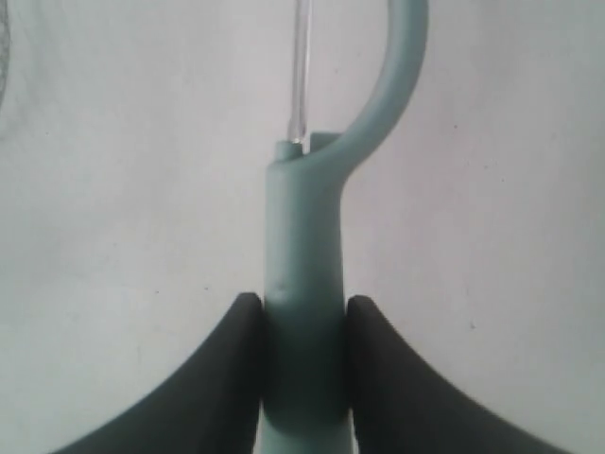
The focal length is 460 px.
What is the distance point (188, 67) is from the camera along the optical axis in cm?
16.7

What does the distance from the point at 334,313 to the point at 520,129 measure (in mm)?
94

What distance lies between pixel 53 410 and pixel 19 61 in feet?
0.456

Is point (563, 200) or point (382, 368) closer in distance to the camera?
point (382, 368)

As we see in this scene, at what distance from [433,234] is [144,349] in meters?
0.120

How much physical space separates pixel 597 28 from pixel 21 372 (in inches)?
9.78

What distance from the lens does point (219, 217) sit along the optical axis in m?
0.174

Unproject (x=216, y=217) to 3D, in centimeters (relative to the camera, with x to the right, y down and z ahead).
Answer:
(-3.2, 0.4, 17.4)

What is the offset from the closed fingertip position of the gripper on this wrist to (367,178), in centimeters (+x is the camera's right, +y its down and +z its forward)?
(2.4, -4.2, 4.6)

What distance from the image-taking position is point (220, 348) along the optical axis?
90 mm

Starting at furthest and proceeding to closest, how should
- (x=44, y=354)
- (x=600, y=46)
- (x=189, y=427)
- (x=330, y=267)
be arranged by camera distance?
1. (x=44, y=354)
2. (x=600, y=46)
3. (x=330, y=267)
4. (x=189, y=427)

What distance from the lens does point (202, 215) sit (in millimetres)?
175

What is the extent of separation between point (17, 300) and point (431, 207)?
16.6 cm

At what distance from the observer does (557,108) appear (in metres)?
0.157

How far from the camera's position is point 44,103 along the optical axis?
0.175 meters

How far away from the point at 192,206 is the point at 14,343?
95mm

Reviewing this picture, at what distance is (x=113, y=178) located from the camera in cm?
17.7

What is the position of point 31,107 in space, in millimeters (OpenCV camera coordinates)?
(-101, -37, 176)

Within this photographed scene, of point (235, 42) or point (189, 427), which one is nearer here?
point (189, 427)

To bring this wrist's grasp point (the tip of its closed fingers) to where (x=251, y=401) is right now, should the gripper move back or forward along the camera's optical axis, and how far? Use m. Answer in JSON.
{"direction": "back", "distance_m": 0.020}

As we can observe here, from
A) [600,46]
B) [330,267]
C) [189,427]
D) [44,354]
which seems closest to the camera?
[189,427]

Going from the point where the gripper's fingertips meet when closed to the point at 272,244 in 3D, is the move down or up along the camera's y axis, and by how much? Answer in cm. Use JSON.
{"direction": "up", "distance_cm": 2.2}

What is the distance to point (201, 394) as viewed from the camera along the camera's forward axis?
74 mm

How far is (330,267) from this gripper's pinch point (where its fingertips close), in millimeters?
18

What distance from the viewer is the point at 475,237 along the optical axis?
0.166 metres

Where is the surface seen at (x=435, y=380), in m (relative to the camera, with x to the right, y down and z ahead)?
(0.022, 0.029, 0.078)

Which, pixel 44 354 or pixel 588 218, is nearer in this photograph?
pixel 588 218
